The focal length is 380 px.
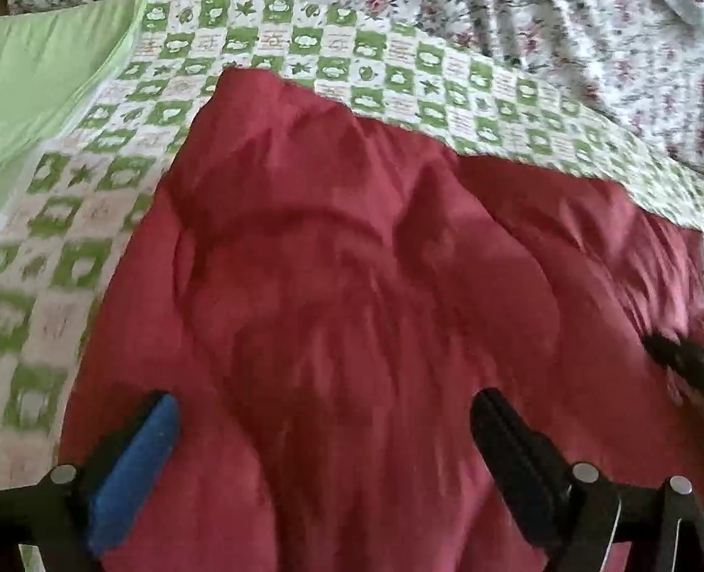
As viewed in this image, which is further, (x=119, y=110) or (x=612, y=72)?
(x=612, y=72)

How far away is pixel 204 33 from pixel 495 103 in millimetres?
386

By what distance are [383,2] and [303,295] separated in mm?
451

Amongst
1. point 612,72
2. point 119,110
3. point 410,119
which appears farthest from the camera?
point 612,72

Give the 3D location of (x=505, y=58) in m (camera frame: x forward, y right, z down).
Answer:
(0.463, 0.232, -0.332)

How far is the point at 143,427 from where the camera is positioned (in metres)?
0.085

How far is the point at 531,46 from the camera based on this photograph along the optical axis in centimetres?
43.6

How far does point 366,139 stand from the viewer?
18.2 cm

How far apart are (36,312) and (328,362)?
19.4 cm

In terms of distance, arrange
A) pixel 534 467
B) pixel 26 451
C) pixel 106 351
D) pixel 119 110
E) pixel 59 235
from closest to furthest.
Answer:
pixel 534 467
pixel 106 351
pixel 26 451
pixel 59 235
pixel 119 110

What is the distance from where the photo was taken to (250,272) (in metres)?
0.145

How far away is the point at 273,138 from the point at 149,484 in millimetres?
147

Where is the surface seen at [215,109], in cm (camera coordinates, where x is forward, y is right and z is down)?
(17.3, -6.8, -9.1)

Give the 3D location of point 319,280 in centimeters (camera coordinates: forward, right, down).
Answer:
(14.7, -1.3, -0.2)

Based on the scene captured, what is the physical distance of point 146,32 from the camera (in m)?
0.354

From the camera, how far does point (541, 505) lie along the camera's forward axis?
6.7cm

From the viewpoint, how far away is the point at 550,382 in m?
0.146

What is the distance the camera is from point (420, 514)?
110 millimetres

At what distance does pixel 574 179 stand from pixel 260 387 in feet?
0.758

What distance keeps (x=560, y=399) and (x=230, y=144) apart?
0.186m

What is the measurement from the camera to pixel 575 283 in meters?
0.181

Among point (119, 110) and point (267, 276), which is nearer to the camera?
point (267, 276)

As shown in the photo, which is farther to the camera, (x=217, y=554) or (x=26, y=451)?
(x=26, y=451)
